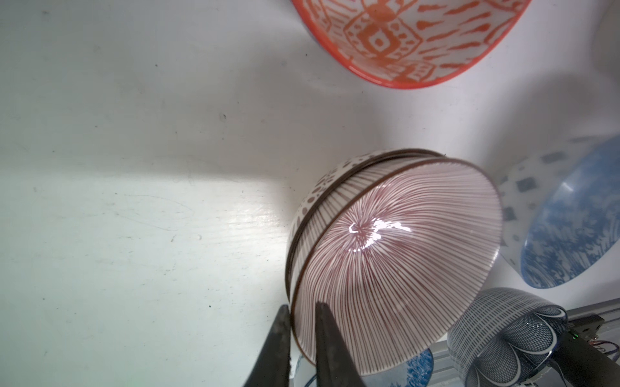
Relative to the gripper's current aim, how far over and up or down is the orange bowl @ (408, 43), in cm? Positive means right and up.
[5.3, 10.1]
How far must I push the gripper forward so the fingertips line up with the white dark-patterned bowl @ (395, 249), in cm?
5.3
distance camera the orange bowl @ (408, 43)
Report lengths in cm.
11.3
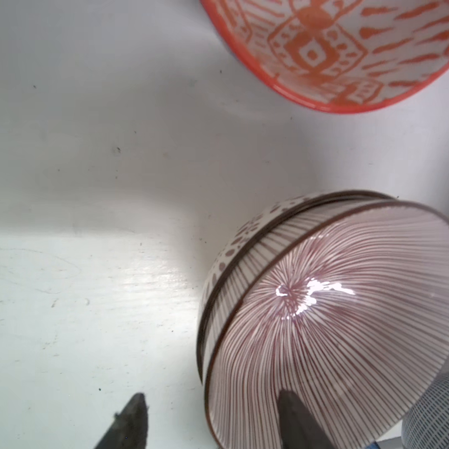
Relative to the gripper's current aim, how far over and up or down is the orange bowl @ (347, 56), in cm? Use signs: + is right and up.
[5.4, 10.1]
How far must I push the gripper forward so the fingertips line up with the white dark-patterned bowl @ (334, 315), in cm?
5.8
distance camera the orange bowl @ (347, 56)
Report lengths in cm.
11.6
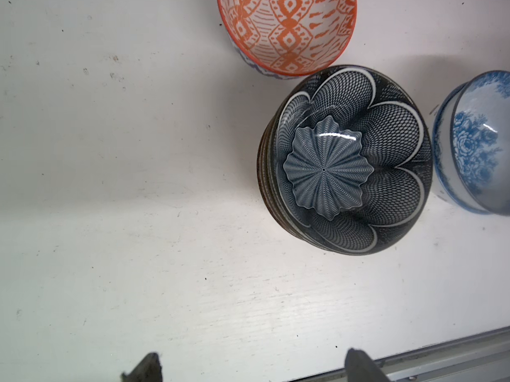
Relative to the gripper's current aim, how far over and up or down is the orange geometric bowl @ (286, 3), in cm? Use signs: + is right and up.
[2.7, 13.0]
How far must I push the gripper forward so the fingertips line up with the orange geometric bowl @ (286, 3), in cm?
25.7
